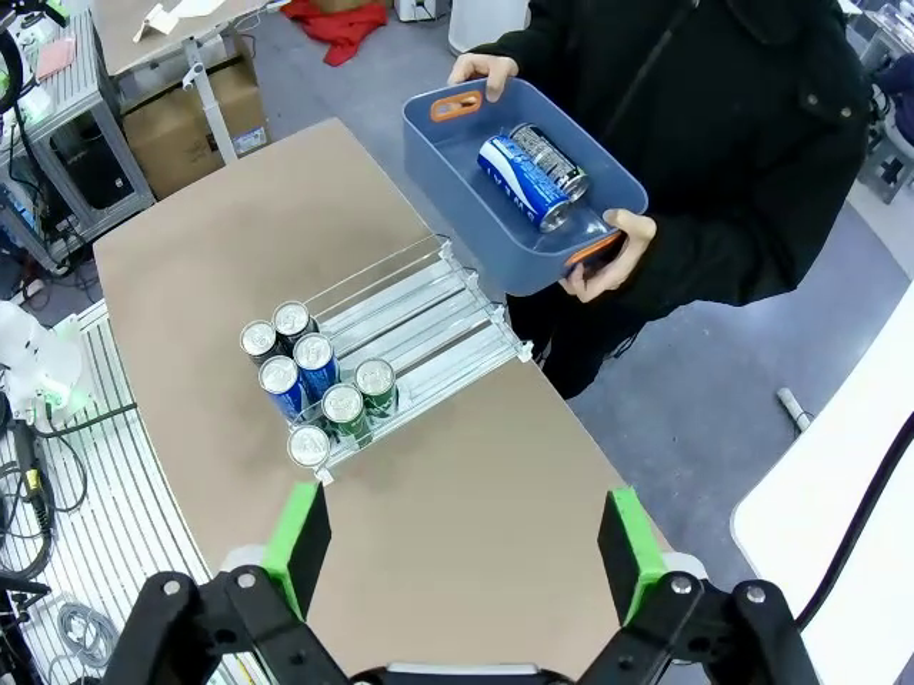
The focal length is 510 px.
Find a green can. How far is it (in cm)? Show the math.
Pixel: (376, 378)
Edge pixels: (359, 388), (396, 388)
Apparent size = 396 - 359 = 37 px
True size ≈ 4.7 cm
Depth = focal length · true size / apparent size = 510 · 4.7 / 37 = 64.8 cm
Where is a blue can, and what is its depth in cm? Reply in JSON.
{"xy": [534, 193], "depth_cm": 57.5}
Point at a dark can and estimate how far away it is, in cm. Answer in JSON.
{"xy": [563, 171], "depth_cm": 59.3}
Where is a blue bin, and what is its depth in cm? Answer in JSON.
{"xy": [449, 122], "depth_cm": 63.4}
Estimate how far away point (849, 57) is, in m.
0.39
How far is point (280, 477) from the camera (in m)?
0.71
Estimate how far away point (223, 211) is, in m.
0.90
